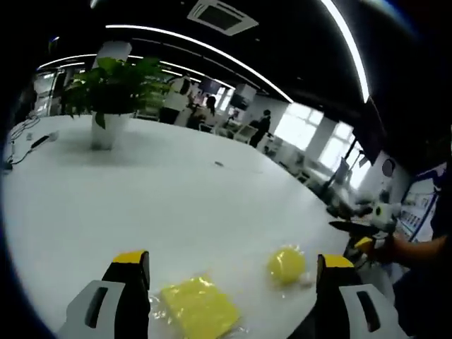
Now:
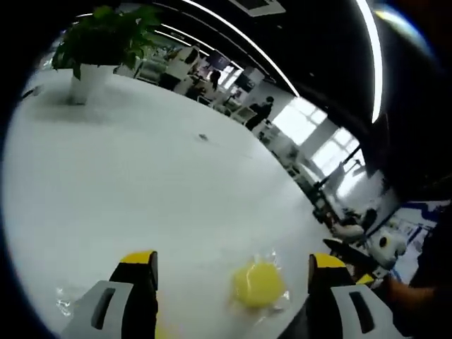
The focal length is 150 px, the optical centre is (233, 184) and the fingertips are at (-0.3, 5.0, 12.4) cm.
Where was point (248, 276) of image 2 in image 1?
[278, 258]
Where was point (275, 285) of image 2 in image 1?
[300, 264]
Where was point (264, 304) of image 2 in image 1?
[295, 280]
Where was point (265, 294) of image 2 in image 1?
[295, 271]
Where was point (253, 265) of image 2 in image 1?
[280, 250]
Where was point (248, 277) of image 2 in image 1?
[278, 258]
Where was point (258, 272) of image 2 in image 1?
[286, 255]
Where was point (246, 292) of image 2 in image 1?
[280, 270]
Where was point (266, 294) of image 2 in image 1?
[296, 271]
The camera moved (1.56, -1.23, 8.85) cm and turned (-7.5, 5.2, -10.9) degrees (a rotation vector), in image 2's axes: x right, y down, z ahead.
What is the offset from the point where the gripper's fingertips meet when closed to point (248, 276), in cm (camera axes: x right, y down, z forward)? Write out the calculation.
Match in image 1: (278, 258)
Lens distortion: large, but it has little effect on this depth
Corrected for the turn = (278, 258) rotated by (7.5, -5.2, 10.9) degrees = (250, 239)
Parallax in y = 239 - 276 = -37 px
Pixels from centre = 239 - 184 = 55 px
Depth = (focal length * move down - pixels from centre * move ahead) / parallax = (150 * (-1.23) - 55 * 8.85) / (-37) = (-184.5 - 486.75) / (-37) = -671.25 / (-37) = 18.1 cm
Right of the camera ~ 2.0 cm
Down from the camera ~ 12.9 cm
From the fingertips = (right, down, depth) - fingertips = (2.0, 12.9, 18.1) - (-0.3, 5.0, 12.4) = (2.3, 7.9, 5.7) cm
If I closed now, would that point be between the fingertips? no
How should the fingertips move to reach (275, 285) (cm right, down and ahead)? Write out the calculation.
Match in image 1: (300, 264)
Lens distortion: large, but it has little effect on this depth
Corrected for the turn = (300, 264) rotated by (7.5, -5.2, 10.9) degrees = (268, 247)
Parallax in y = 247 - 285 = -38 px
Pixels from centre = 247 - 184 = 63 px
Depth = (focal length * move down - pixels from centre * move ahead) / parallax = (150 * (-1.23) - 63 * 8.85) / (-38) = (-184.5 - 557.55) / (-38) = -742.05 / (-38) = 19.5 cm
Right of the camera ~ 6.7 cm
Down from the camera ~ 16.3 cm
From the fingertips = (right, down, depth) - fingertips = (6.7, 16.3, 19.5) - (-0.3, 5.0, 12.4) = (7.0, 11.3, 7.1) cm
If I closed now, would that point be between the fingertips? no
